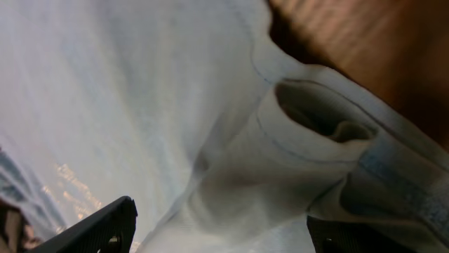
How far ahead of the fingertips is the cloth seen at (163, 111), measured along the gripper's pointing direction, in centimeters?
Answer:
4.3 cm.
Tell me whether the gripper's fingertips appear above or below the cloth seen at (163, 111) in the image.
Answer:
Below.
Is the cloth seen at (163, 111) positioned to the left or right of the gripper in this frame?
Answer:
Left.
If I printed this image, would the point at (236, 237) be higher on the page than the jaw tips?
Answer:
No.
